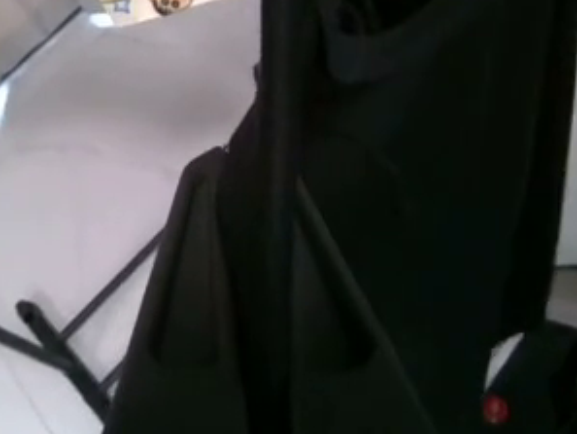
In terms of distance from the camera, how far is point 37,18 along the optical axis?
1.56m

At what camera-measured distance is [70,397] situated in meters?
1.18

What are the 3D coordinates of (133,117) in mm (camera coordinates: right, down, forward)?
(-366, -233, 1449)

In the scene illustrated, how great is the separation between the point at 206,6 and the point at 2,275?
822mm

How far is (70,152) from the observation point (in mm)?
1435

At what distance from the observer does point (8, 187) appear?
141.9 centimetres

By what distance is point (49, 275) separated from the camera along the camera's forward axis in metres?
1.30

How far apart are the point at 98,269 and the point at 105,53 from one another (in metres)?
0.59

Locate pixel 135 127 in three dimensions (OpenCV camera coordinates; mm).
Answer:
(-358, -208, 1437)

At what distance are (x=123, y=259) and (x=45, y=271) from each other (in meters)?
0.18

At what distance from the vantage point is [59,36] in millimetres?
1599

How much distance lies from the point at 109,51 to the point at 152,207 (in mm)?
482

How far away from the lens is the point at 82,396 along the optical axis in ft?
3.75

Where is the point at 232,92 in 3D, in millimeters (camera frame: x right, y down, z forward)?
(-130, -284, 1434)

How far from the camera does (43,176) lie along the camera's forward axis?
1.42m

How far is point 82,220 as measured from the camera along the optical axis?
1.35 meters
